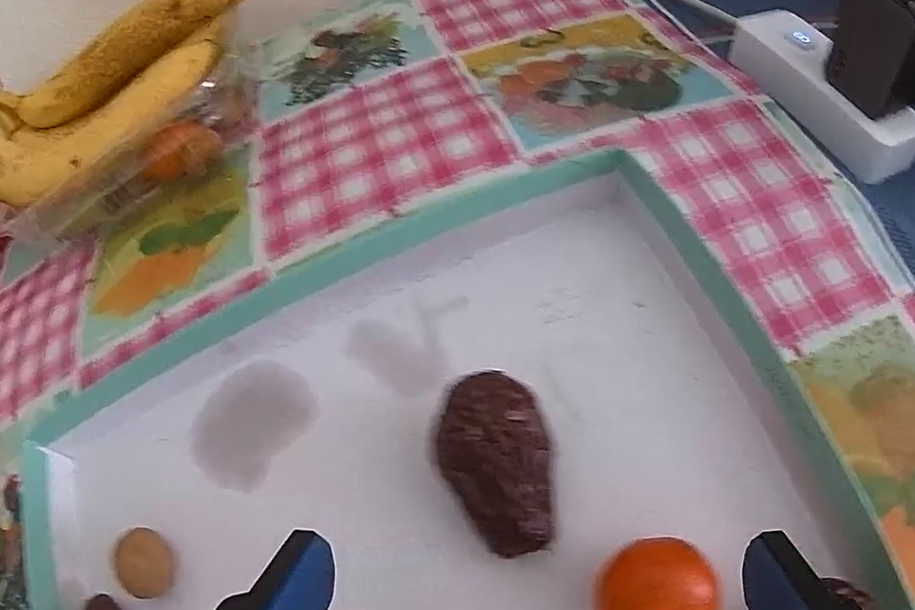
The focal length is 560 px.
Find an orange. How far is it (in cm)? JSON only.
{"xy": [658, 597], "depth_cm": 13.7}
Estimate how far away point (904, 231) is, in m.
0.210
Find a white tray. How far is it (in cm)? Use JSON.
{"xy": [683, 266], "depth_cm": 19.6}
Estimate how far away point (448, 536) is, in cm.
17.6
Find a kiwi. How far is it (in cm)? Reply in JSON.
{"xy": [144, 562], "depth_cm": 15.9}
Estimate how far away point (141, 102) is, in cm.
21.5
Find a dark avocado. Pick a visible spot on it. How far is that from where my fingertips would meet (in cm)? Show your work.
Where the fingertips would meet: pixel (538, 539), depth ≈ 12.9 cm
Dark avocado: pixel (496, 475), depth ≈ 15.6 cm
Forward = object depth - fingertip depth = 15.6 - 12.9 = 2.7 cm
Right of the fingertips ≈ -1.1 cm
Down from the fingertips ≈ -1.1 cm
Total distance = sqrt(forward^2 + right^2 + down^2) = sqrt(2.7^2 + (-1.1)^2 + (-1.1)^2) = 3.1 cm
